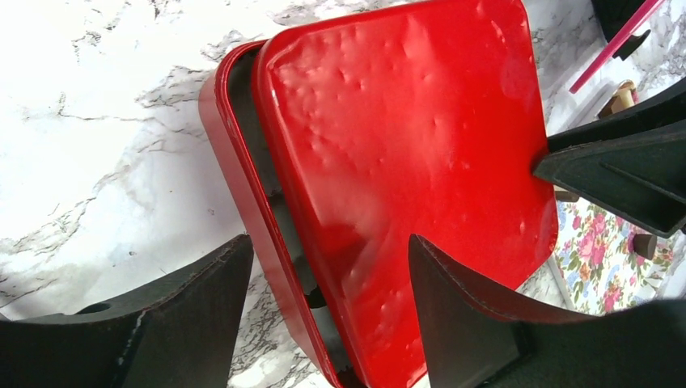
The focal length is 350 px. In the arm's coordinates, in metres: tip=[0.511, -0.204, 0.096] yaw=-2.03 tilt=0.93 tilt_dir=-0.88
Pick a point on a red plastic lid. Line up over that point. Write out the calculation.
Red plastic lid: at (396, 88)
Where the gripper would land: (326, 241)
Gap right in the image ≈ 0.037 m
Gap up in the image ≈ 0.070 m
Image right, in the arm's axes = (cos(yaw), sin(yaw)) = (cos(-2.03), sin(-2.03)) = (-0.443, -0.896)
Image up, in the arm's axes = (-sin(yaw), cos(yaw)) = (0.896, -0.443)
Move = gap right × image right + gap up × image up = 0.037 × (-0.443, -0.896) + 0.070 × (0.896, -0.443) = (0.046, -0.064) m
Target = tip + move = (0.511, -0.204) + (0.046, -0.064) = (0.557, -0.268) m
Length of the move = √(0.046² + (-0.064)²) = 0.079 m
Lined up before moving (within 0.02 m)? 0.079 ≥ 0.02, so no
